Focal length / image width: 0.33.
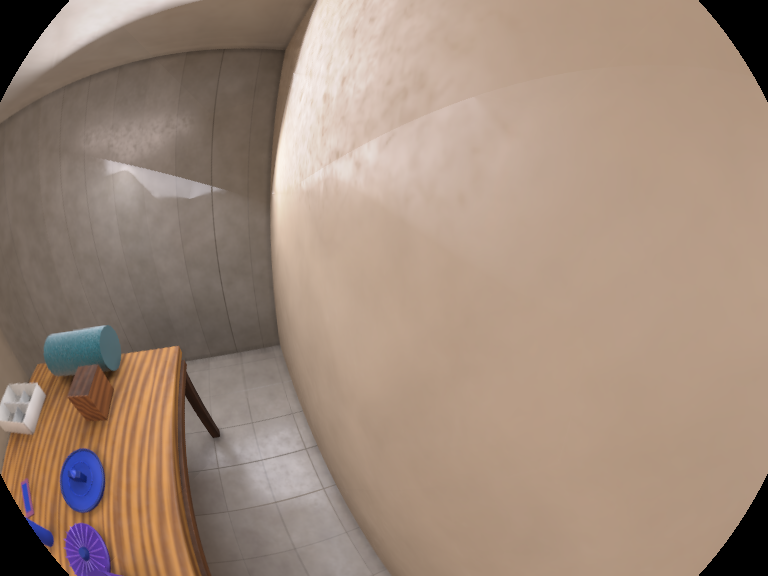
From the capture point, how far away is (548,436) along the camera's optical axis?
16.1cm

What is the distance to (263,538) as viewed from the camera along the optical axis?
0.780 meters

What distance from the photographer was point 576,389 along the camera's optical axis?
0.142 metres

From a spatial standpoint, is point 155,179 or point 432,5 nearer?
point 432,5

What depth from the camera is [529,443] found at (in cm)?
17.8

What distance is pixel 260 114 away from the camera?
4.060 ft

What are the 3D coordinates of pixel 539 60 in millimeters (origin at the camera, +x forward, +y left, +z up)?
(115, -119, 174)

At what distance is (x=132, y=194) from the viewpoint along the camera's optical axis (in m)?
1.001

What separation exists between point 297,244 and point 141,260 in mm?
1425

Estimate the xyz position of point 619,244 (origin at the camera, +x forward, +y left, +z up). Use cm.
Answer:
(11.0, -14.5, 2.7)

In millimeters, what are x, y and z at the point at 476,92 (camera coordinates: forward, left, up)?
(175, -84, 177)

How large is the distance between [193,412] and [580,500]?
6.894ft

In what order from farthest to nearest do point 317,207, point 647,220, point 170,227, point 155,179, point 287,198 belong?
point 170,227
point 155,179
point 287,198
point 317,207
point 647,220

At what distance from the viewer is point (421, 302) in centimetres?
29.9

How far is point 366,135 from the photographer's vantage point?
35.4 cm

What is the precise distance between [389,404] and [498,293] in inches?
11.72

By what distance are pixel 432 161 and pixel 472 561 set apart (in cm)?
60.5

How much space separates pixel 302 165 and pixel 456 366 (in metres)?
0.729

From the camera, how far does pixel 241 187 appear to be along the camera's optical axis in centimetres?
141.9

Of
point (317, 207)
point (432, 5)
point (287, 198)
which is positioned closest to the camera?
point (432, 5)

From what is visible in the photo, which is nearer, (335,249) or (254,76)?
(335,249)

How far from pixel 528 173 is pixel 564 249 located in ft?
0.206

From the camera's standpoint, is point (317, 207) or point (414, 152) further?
point (317, 207)
